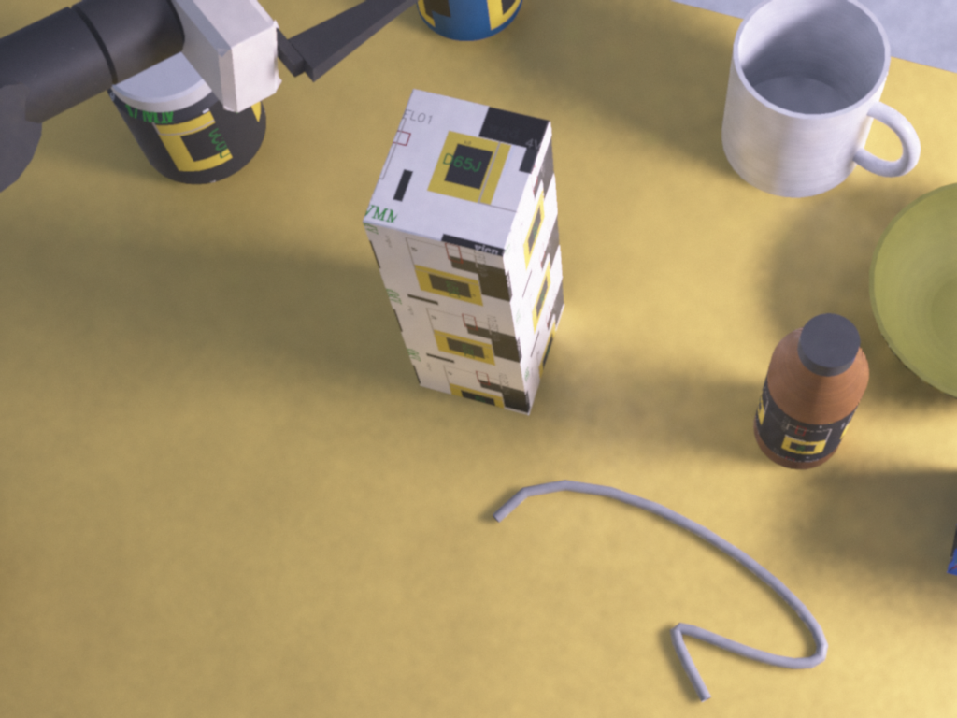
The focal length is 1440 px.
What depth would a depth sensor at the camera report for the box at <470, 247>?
67.6cm
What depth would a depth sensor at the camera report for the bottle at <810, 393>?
75.5cm
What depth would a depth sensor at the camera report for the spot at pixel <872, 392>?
86.7cm
